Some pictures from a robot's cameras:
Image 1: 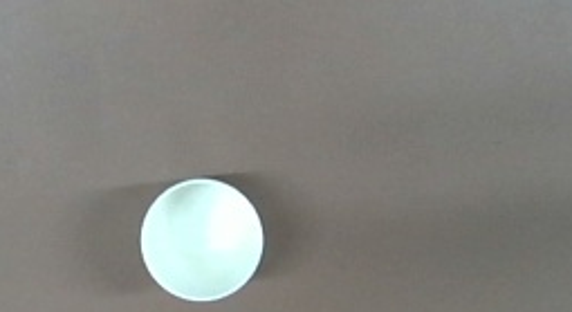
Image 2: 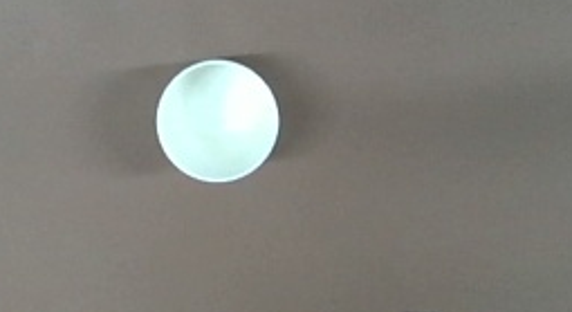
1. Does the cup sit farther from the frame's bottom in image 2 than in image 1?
yes
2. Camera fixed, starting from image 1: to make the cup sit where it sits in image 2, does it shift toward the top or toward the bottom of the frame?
toward the top
